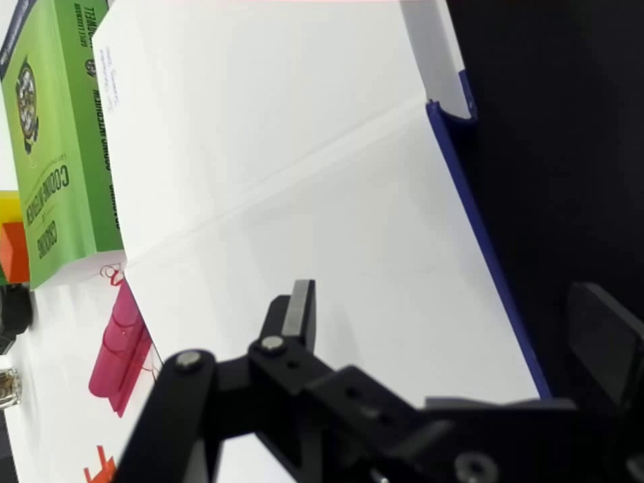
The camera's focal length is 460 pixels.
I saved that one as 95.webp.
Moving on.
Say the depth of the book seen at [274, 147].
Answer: approx. 213 mm
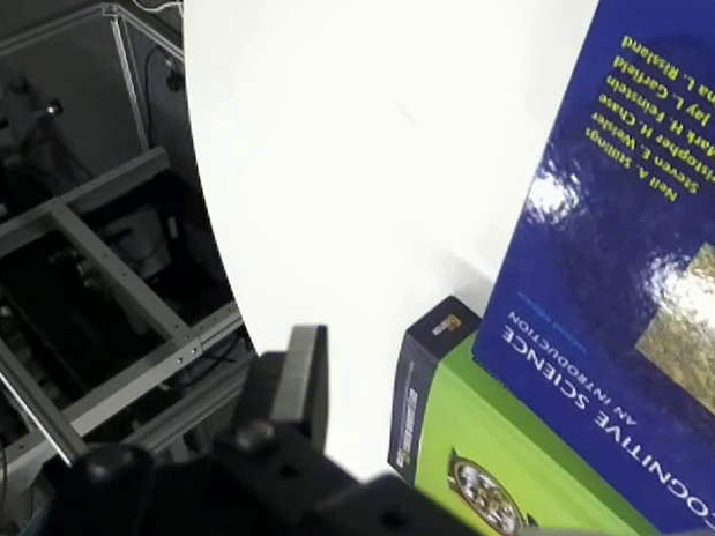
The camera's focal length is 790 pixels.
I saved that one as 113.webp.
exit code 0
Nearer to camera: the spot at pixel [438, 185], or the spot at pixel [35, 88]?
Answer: the spot at pixel [438, 185]
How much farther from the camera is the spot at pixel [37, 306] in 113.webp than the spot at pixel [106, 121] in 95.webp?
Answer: 2281 mm
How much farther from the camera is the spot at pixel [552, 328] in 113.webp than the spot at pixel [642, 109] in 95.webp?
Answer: 244 mm
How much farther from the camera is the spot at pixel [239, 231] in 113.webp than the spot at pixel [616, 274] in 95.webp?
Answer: 581 mm
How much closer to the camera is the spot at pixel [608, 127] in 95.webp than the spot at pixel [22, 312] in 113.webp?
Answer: 2446 mm
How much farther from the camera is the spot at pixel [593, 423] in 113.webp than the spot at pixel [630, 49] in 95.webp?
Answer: 257 mm
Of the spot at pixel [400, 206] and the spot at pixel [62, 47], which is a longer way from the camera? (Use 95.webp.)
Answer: the spot at pixel [62, 47]
